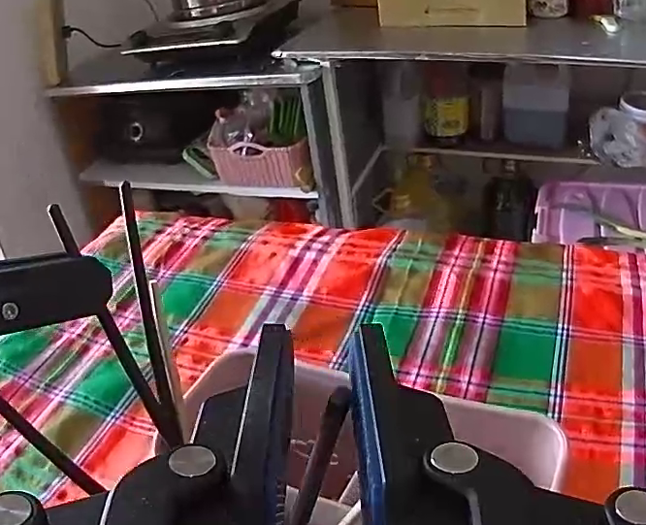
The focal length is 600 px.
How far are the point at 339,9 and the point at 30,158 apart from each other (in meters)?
0.872

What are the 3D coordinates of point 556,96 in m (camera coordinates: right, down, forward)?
(0.547, -0.376, 1.280)

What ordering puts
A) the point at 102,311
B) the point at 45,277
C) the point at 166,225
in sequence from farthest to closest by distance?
the point at 166,225
the point at 102,311
the point at 45,277

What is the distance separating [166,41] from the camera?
1.211 meters

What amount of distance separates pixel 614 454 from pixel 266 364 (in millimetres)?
314

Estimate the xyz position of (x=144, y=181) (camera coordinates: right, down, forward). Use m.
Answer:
(-0.446, -0.195, 1.433)

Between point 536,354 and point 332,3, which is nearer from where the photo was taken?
point 536,354

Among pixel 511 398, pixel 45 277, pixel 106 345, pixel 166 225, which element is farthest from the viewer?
pixel 166 225

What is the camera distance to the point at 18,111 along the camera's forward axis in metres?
1.292

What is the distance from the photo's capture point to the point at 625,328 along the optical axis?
0.419 meters

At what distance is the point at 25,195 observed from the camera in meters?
1.369

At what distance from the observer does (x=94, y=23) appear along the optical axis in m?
1.438

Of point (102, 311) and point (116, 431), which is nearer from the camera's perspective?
point (102, 311)

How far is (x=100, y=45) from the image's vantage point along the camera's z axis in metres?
1.473

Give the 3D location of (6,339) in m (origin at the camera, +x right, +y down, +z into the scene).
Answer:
(-0.290, 0.077, 0.494)

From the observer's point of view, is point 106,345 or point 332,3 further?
point 332,3

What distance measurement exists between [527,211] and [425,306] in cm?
110.6

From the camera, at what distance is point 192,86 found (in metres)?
1.175

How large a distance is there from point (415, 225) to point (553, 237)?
1.325 ft

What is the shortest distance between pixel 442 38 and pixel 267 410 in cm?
112.6

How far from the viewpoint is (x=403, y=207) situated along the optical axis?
147.3 centimetres

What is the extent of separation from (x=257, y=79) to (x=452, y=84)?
0.510 m

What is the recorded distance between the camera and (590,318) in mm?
433
